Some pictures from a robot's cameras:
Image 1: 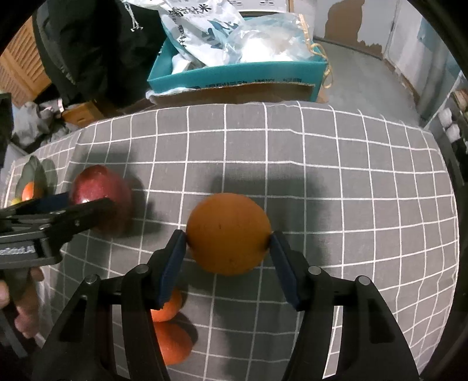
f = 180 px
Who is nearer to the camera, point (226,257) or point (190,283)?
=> Point (226,257).
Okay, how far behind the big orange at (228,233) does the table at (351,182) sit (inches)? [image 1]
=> About 2.4 in.
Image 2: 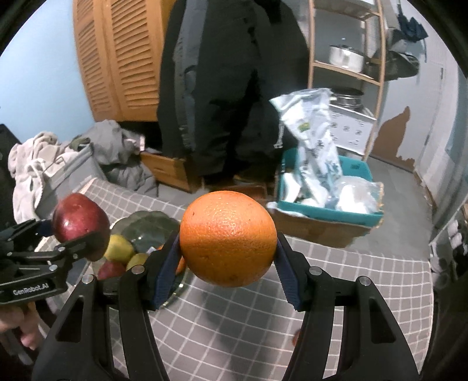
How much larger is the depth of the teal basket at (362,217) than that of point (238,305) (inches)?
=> About 5.4 in.
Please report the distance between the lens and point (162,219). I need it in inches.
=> About 16.1 in.
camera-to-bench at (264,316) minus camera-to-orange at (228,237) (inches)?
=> About 6.8 in.
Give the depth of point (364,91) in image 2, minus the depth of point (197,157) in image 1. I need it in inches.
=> 16.9 in.
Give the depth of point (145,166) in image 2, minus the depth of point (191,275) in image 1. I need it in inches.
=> 32.8 in.
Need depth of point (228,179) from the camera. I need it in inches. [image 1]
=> About 6.8 in.
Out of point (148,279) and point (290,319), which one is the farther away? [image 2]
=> Point (290,319).
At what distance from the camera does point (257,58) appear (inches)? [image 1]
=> About 10.9 in.
